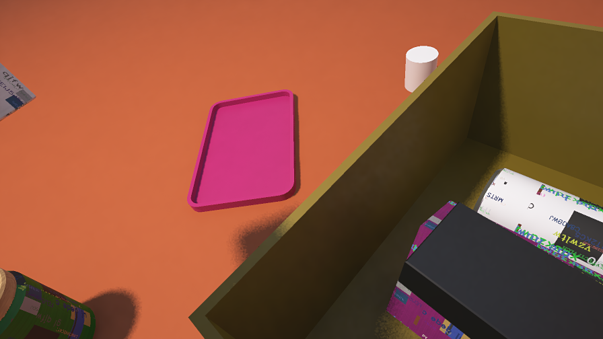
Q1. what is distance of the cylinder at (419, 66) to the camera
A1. 490 mm

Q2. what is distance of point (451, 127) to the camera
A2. 370 mm

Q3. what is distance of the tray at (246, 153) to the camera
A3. 509 mm

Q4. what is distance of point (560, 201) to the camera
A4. 291 mm

